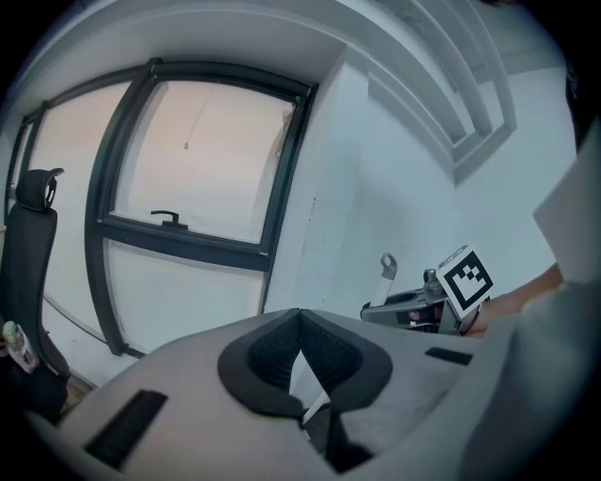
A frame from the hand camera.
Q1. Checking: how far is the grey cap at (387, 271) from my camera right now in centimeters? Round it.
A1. About 20 centimeters.

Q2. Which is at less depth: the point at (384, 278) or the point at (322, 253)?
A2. The point at (384, 278).

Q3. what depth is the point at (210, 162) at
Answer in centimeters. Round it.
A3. About 51 centimeters.

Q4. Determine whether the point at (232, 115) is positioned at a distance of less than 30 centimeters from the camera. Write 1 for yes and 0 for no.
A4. 0

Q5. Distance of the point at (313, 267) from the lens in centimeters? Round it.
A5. About 33 centimeters.

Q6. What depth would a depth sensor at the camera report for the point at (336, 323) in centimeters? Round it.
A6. About 8 centimeters.

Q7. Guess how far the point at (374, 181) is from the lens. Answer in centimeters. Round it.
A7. About 41 centimeters.

